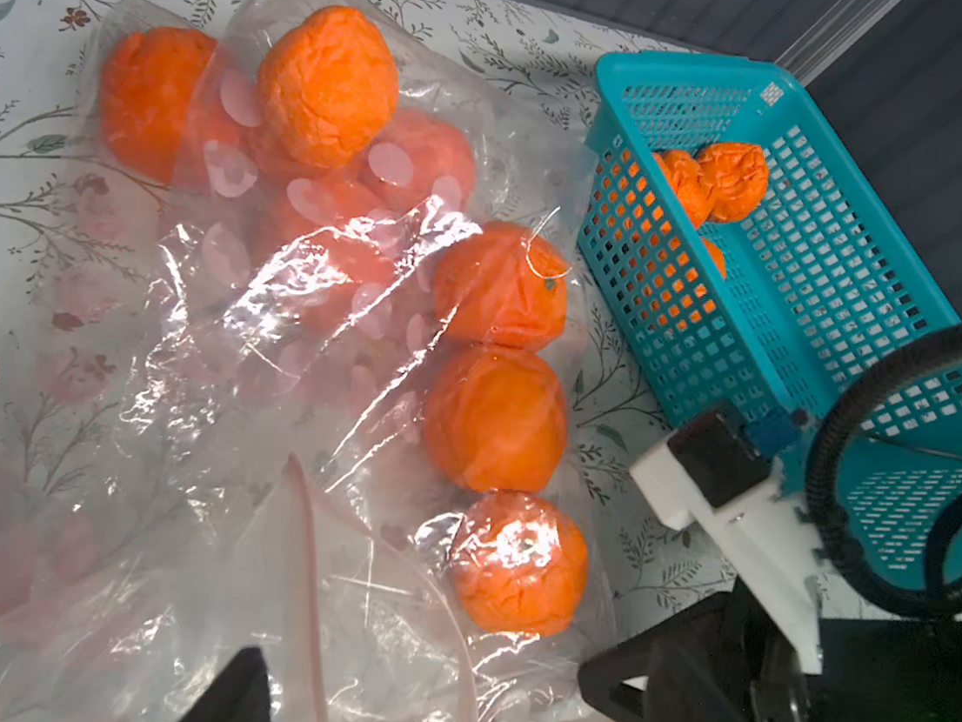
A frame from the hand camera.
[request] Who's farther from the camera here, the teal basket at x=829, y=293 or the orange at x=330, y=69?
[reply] The teal basket is farther.
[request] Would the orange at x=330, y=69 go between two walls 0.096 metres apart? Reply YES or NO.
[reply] YES
